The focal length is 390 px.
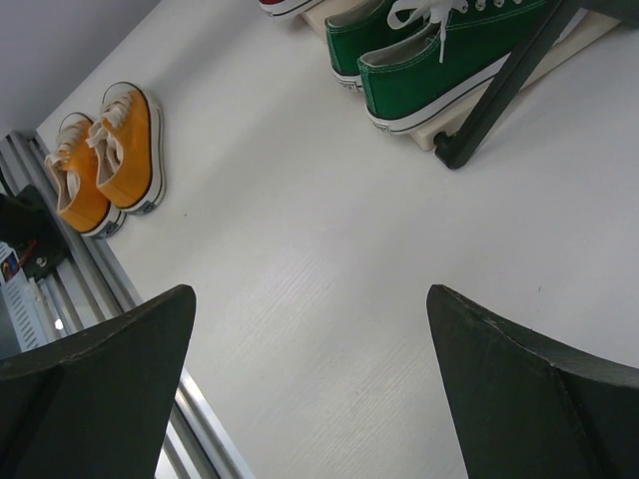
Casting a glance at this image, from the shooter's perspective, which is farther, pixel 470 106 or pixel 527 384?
pixel 470 106

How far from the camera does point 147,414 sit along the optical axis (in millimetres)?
108

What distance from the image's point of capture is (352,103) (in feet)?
1.50

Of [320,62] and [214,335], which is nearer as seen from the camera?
[214,335]

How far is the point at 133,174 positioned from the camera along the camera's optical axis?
486 millimetres

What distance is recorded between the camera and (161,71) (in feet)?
2.11

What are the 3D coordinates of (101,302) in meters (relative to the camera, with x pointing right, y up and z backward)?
(-0.273, -0.075, -0.486)

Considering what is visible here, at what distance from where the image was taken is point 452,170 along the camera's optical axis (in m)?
0.38

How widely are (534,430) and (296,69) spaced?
0.52 m

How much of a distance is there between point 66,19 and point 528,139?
2.677ft

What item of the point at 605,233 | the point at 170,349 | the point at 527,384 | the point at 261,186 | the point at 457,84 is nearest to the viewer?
the point at 527,384

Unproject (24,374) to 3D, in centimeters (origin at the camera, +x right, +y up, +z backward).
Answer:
(-5.3, -2.4, -6.9)

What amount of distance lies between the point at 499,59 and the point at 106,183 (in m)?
0.44

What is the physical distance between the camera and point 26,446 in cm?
6.3

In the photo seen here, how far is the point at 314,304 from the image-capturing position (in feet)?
1.24

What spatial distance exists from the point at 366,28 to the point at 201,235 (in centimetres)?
28.6

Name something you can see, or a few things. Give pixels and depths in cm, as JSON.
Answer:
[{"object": "orange shoes", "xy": [105, 154], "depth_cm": 51.3}, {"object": "green shoes", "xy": [439, 45], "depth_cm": 32.6}]

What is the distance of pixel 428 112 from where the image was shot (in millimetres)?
356
